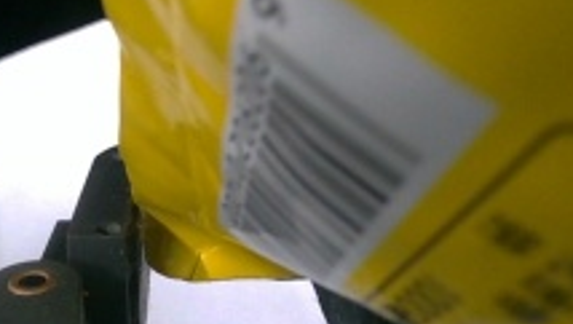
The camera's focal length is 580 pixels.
Which is more close to camera, the point at (1, 95) or the point at (28, 178)?
Answer:
point at (28, 178)
Checking: how far is the point at (28, 178) from the point at (6, 111)? Measure in cm. Leave out the unit.
Answer:
5.9
How far is the point at (277, 303) from the point at (207, 298)? Measure in cm. Leave out the unit.
Answer:
2.8
distance camera the point at (277, 303)
Measure in cm. Leave out the unit.
Answer:
23.0
Depth reading at the point at (36, 78)? Measure in cm. Leave out the unit.
Answer:
33.2
Tell me the distance between the camera and the point at (6, 111). Measure in cm. Leave out the unit.
Answer:
31.3
